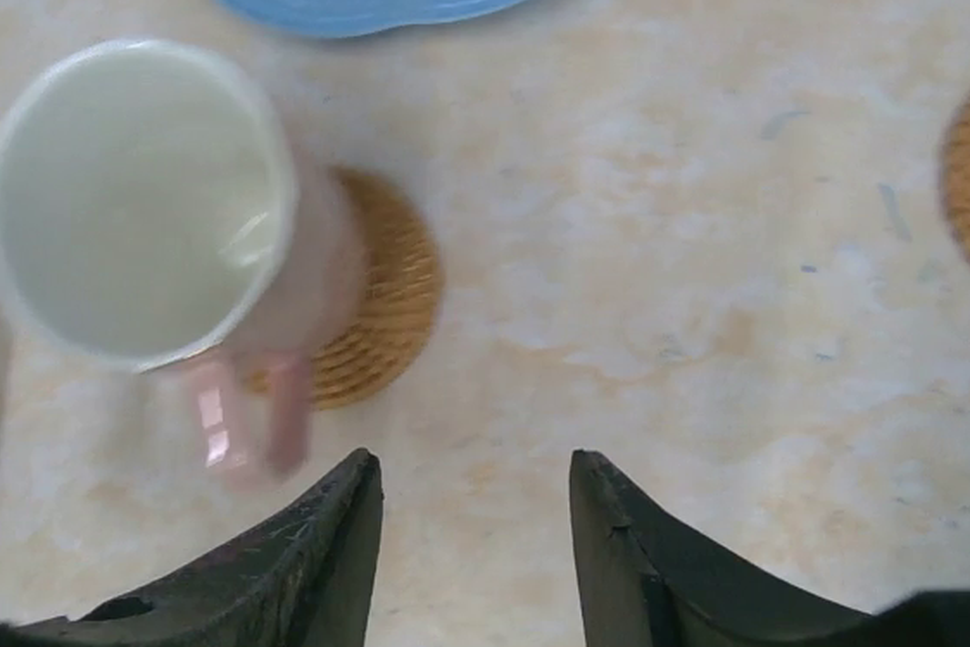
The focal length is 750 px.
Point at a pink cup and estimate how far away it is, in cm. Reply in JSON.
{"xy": [171, 238], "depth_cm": 25.1}
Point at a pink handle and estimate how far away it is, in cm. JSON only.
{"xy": [211, 376], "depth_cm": 19.1}
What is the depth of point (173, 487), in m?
0.30
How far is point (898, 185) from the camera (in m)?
0.28
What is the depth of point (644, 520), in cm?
10.4
